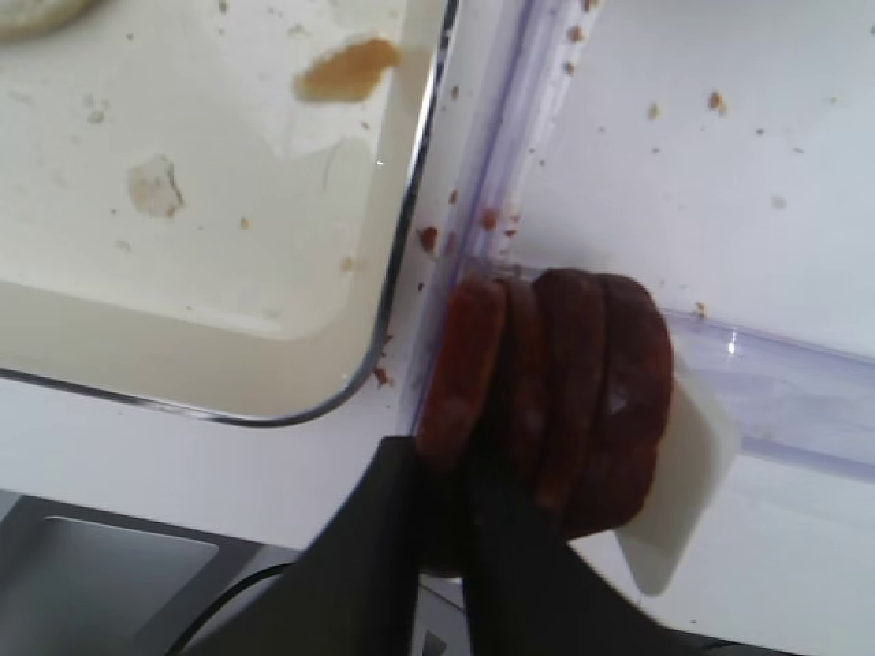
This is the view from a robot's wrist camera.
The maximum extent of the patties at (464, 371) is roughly 0.034m.
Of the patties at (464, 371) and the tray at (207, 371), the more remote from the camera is the tray.
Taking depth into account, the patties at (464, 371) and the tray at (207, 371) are 0.080m apart.
